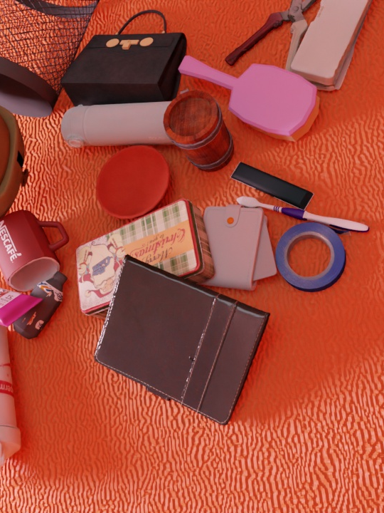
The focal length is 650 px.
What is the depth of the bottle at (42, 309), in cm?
99.7
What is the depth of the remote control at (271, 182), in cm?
93.1
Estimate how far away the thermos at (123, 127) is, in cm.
103.2
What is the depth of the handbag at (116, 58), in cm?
108.5
